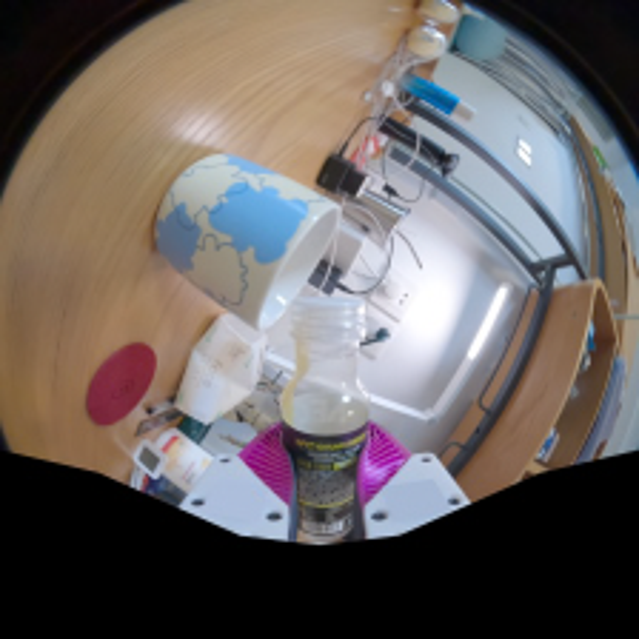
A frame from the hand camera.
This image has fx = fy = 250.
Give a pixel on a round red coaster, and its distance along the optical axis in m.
(121, 380), 0.142 metres

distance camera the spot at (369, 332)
~0.497 metres

